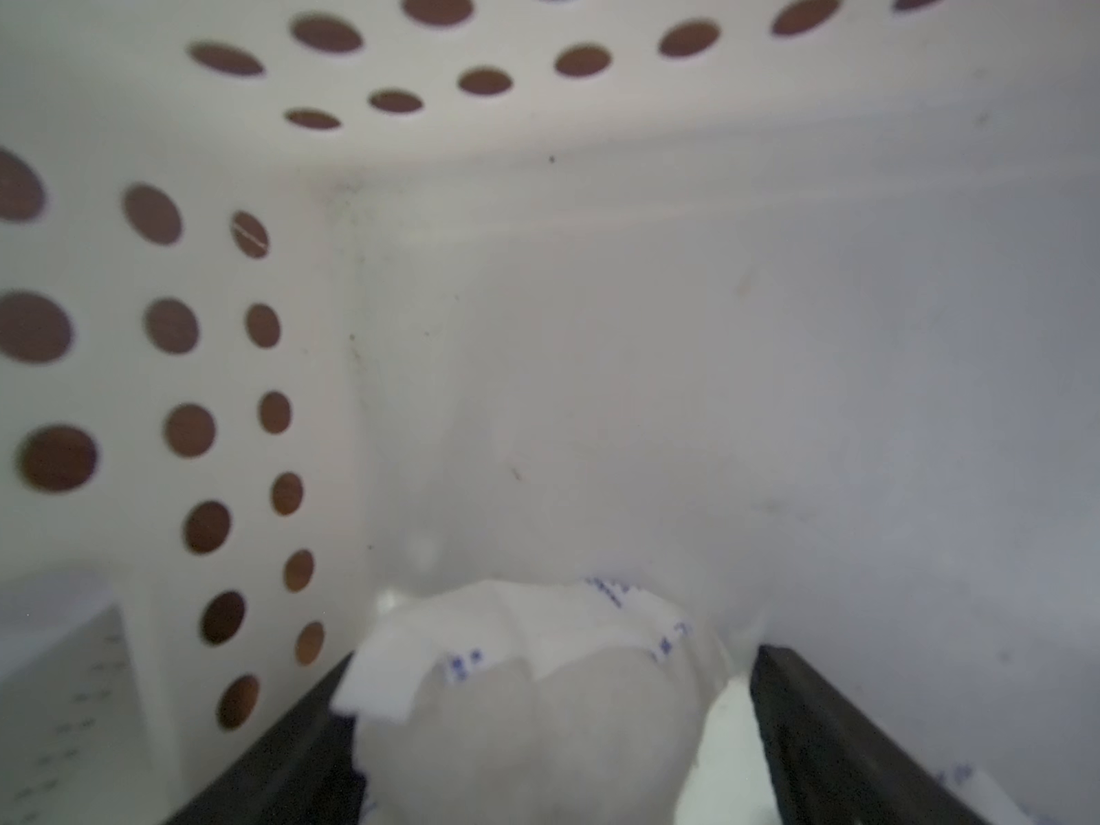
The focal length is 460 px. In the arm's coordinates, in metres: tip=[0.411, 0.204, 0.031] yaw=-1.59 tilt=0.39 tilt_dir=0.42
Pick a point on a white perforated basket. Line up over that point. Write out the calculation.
White perforated basket: pixel (734, 324)
Where the gripper would land: (576, 643)
Offset right in the image ≈ 0.031 m
Offset up in the image ≈ 0.068 m
Image right, in the arm's axes = (cos(yaw), sin(yaw)) = (cos(-1.59), sin(-1.59)) = (-0.019, -1.000)
Image up, in the arm's axes = (-sin(yaw), cos(yaw)) = (1.000, -0.019)
Move = offset right · image right + offset up · image up = 0.031 · (-0.019, -1.000) + 0.068 · (1.000, -0.019) = (0.067, -0.032) m
Target = tip + move = (0.411, 0.204) + (0.067, -0.032) = (0.478, 0.172) m
Distance to move = √(0.067² + (-0.032)²) = 0.074 m
Lined up to begin with (within 0.02 m)? 0.074 ≥ 0.02, so no
